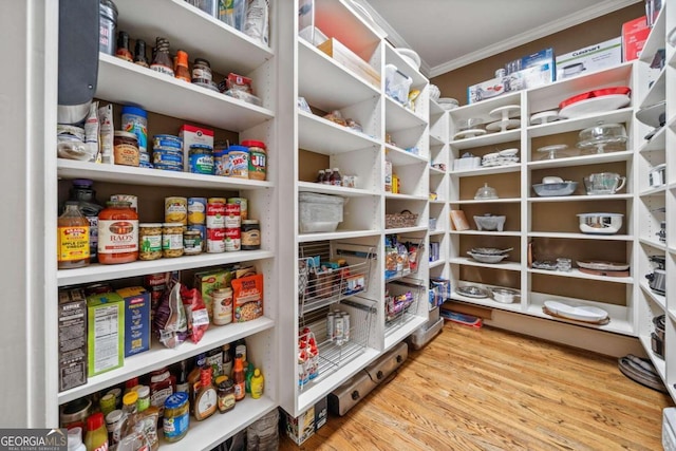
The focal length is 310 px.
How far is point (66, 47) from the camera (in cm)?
67.2
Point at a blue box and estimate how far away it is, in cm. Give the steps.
Position in the image: (136, 319)
Endpoints: (135, 286), (136, 353)
Apparent span = √((136 − 135)² + (353 − 286)²) = 67 px
Physical span ≈ 18.9 cm
Distance from the camera = focal length × physical span / apparent span = 310 × 18.9 / 67 = 87.4 cm
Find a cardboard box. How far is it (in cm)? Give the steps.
Position in the image: (72, 339)
Endpoints: (72, 289), (72, 388)
Apparent span = 388 − 289 = 99 px
Physical span ≈ 23.4 cm
Distance from the camera = focal length × physical span / apparent span = 310 × 23.4 / 99 = 73.3 cm
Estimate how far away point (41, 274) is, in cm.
63.8
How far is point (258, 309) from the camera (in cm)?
110.7
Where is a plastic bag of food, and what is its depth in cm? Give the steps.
Position in the image: (171, 317)
Endpoints: (170, 346), (173, 276)
Apparent span = √((173 − 170)² + (346 − 276)²) = 70 px
Physical span ≈ 21.0 cm
Distance from the camera = focal length × physical span / apparent span = 310 × 21.0 / 70 = 93.0 cm
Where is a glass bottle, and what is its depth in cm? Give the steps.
Position in the image: (88, 210)
Endpoints: (81, 179), (96, 260)
Apparent span = √((96 − 81)² + (260 − 179)²) = 82 px
Physical span ≈ 22.6 cm
Distance from the camera = focal length × physical span / apparent span = 310 × 22.6 / 82 = 85.4 cm
